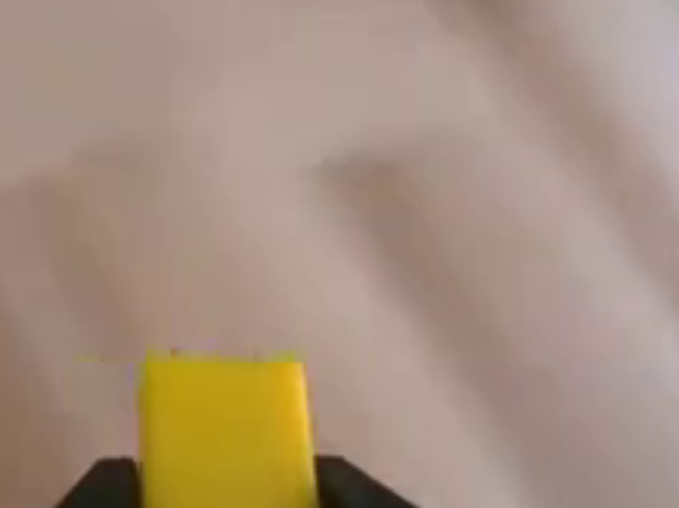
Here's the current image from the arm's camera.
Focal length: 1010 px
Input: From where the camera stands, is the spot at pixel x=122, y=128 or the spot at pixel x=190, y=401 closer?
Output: spot at pixel x=190, y=401
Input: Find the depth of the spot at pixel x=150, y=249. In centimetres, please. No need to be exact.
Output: 16
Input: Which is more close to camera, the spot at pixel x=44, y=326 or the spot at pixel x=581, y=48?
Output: spot at pixel x=44, y=326
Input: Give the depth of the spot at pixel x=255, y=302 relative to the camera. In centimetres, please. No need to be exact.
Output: 16
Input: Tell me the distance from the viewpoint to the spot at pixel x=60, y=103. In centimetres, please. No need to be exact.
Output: 16
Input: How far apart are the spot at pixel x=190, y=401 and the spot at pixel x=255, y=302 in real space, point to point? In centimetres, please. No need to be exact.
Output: 6
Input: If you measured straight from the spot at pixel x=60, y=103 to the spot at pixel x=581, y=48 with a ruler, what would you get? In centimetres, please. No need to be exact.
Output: 10
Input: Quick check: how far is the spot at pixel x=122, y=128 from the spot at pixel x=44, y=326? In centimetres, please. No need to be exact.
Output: 4
